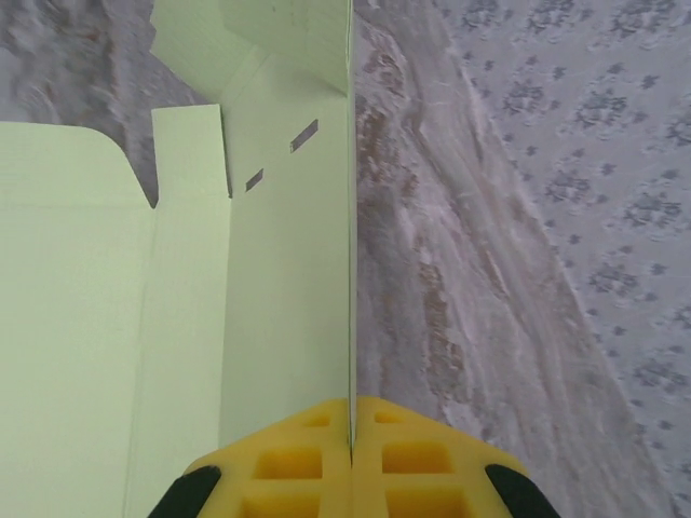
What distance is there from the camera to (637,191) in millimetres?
428

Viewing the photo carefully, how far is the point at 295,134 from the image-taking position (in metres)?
0.151

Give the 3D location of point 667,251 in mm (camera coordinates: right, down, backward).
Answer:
(325, -8, -422)

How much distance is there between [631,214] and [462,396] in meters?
0.272

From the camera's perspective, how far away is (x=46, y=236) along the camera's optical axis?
7.59 inches

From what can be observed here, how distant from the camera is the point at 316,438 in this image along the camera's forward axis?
0.073m

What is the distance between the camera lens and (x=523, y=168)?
512 mm

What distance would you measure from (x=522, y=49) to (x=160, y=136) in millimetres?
432

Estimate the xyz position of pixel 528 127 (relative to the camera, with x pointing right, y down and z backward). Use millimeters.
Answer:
(214, -155, -493)

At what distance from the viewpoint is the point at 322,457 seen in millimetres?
69

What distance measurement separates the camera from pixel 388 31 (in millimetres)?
450

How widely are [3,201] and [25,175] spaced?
1.5cm

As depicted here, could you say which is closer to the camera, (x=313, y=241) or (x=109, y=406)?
(x=313, y=241)

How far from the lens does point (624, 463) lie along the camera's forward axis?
0.438 meters

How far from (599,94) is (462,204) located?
18.1 centimetres

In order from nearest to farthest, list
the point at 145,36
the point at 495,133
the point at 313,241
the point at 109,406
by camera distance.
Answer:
the point at 313,241 → the point at 109,406 → the point at 145,36 → the point at 495,133

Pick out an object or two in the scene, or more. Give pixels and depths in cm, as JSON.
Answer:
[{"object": "paper box", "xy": [184, 324], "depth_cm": 19.2}]

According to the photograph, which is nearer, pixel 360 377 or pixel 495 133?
pixel 360 377
